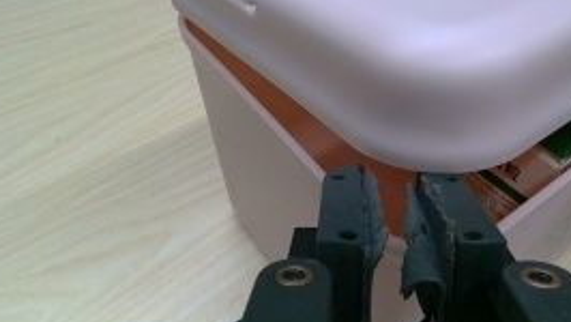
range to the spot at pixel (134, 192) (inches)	11.8
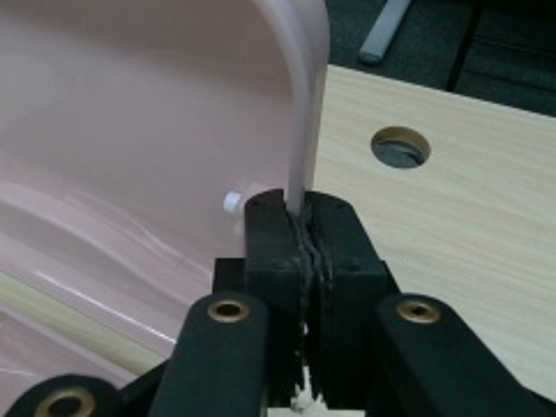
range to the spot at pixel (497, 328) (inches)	13.2
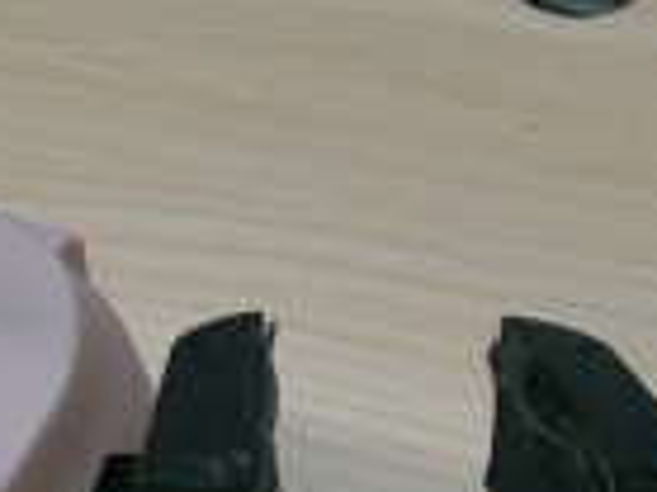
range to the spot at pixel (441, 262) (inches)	12.1
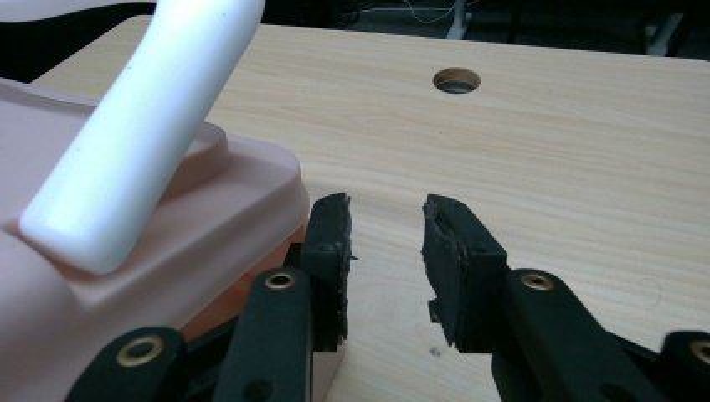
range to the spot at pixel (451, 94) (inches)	14.7
